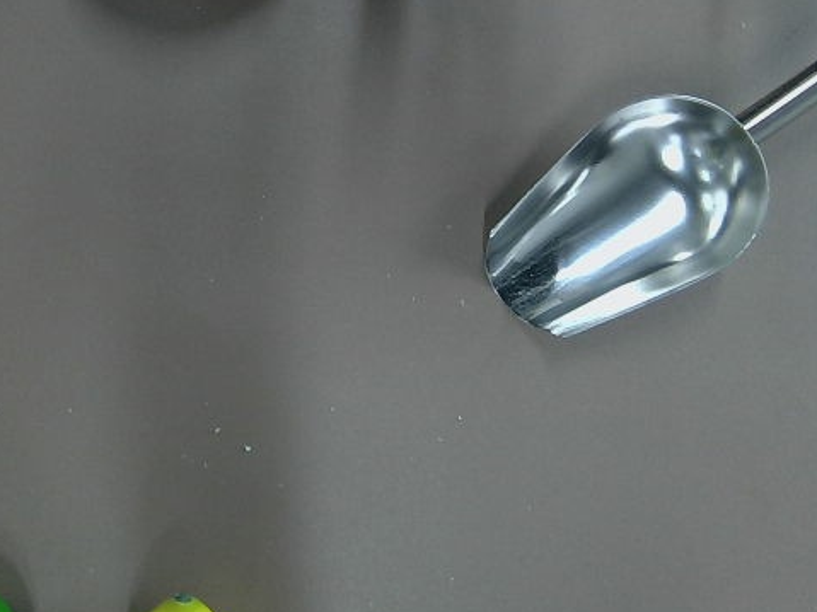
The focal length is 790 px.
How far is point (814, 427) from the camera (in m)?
0.43
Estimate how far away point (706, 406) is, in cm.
43.6
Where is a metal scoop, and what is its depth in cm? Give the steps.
Pixel: (657, 198)
Edges: (666, 96), (737, 256)
Size in pixels = √((737 - 666)² + (256 - 96)²) = 175 px
Actual size ≈ 9.1 cm
Depth = focal length · actual size / size in pixels = 790 · 9.1 / 175 = 41.1 cm
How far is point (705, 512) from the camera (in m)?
0.43
